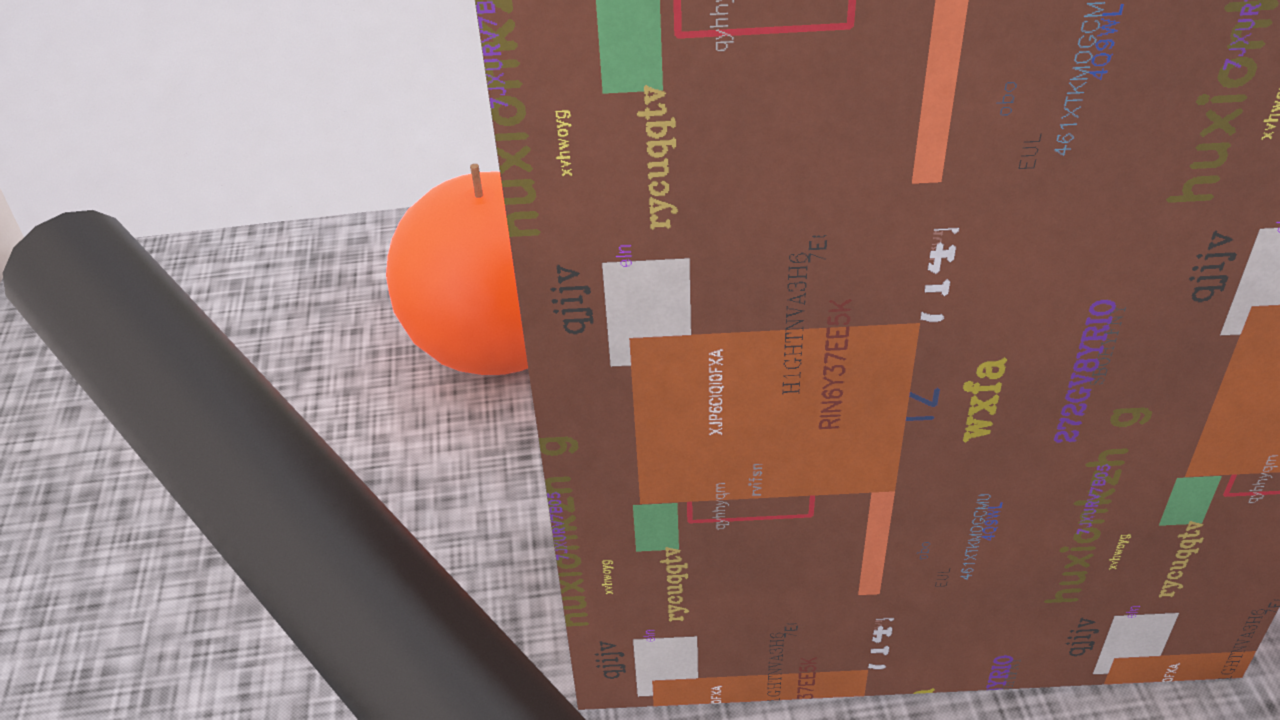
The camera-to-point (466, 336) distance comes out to 0.346 meters.
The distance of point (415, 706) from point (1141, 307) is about 0.137 meters.
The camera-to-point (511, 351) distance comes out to 0.351 meters.
